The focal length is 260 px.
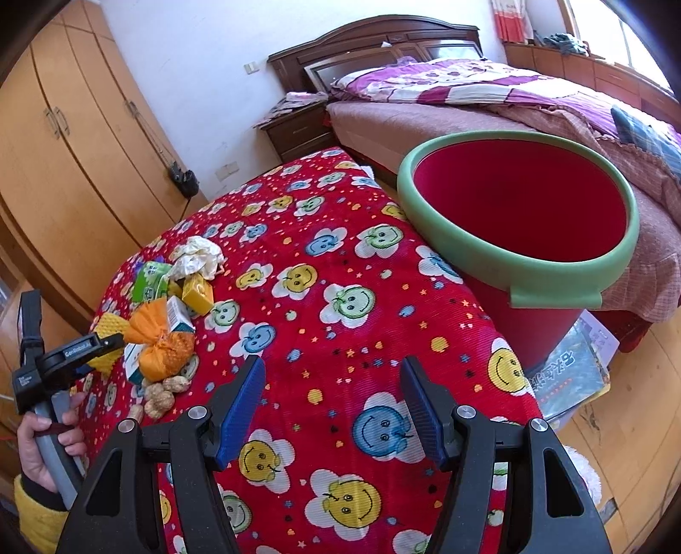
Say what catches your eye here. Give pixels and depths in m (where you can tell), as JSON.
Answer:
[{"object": "bed", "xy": [511, 98], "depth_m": 0.502}, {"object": "yellow box", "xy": [198, 294], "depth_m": 0.211}, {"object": "wardrobe", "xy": [85, 149]}, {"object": "orange net bag", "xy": [162, 345]}]

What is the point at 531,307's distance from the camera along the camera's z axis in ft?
0.446

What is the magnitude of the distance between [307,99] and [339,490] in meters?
1.888

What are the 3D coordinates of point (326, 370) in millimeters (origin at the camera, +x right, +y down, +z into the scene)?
(-5, 46, 147)

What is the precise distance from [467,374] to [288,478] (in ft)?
0.352

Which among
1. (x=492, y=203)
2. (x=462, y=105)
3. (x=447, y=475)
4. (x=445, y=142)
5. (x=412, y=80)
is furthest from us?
(x=412, y=80)

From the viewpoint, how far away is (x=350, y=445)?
4.53 inches

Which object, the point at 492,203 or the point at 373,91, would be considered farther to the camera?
the point at 373,91

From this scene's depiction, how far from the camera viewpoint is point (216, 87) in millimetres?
1306

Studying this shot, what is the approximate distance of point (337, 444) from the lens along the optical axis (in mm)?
118

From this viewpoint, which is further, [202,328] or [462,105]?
[462,105]

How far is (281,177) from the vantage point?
397 mm

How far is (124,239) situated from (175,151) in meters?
1.226

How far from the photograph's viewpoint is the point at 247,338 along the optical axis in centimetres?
18.9

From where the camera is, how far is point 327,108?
1.394 m

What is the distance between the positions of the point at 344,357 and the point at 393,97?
1.342m

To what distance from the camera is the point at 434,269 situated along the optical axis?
0.164 m

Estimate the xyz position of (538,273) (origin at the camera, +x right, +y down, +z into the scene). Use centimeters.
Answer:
(12.6, -1.1, 12.6)
